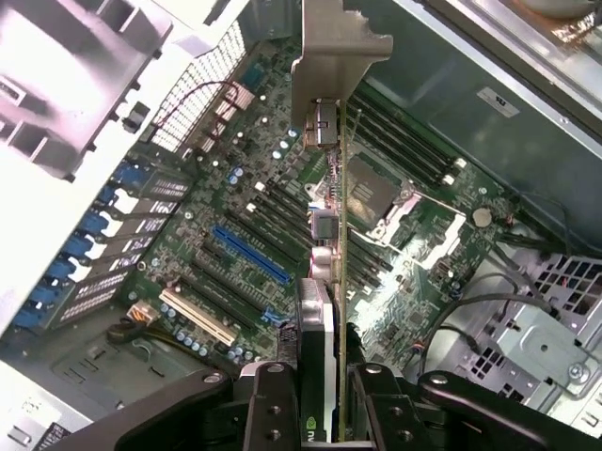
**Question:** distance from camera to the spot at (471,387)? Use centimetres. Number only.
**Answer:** 9.7

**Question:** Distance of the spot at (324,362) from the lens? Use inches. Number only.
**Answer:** 4.7

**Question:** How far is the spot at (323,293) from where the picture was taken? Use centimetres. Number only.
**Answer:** 13.7

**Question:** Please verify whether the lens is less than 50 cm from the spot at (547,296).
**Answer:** yes

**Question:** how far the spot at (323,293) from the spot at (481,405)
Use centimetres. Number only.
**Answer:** 6.3

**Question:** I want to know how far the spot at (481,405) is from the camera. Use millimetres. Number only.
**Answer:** 89

